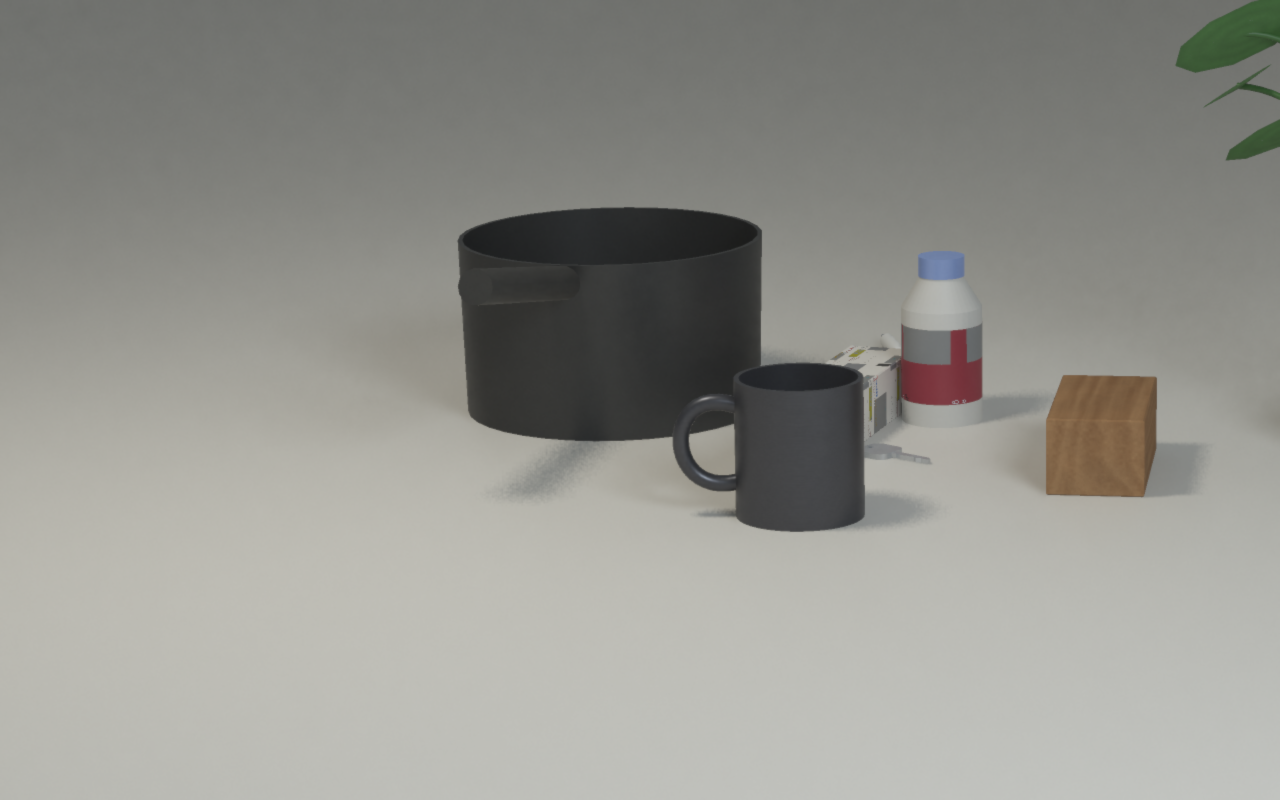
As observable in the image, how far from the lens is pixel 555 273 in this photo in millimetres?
2482

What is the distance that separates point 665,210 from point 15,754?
0.867 m

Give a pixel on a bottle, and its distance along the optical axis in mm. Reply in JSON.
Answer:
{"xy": [941, 346], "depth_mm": 2547}

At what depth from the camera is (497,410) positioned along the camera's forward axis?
8.460ft

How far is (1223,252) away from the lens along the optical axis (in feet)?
10.138

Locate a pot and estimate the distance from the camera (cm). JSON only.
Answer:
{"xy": [607, 319], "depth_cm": 252.7}

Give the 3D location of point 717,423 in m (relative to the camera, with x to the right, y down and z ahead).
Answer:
(0.050, 0.015, 2.572)

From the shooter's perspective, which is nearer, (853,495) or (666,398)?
(853,495)

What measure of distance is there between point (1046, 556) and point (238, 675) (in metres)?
0.480

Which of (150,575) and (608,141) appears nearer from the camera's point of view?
(150,575)

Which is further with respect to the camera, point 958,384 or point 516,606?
point 958,384

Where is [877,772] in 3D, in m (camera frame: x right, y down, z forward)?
(0.113, 0.177, 1.898)

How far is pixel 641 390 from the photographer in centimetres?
254.0

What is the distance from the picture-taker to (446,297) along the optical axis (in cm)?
299.5

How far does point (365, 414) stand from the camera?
2634mm

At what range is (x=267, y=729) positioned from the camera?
1985mm

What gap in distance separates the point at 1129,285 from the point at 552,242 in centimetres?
50.6

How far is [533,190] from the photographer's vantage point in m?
3.422

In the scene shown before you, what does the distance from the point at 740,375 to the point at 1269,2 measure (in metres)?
0.387
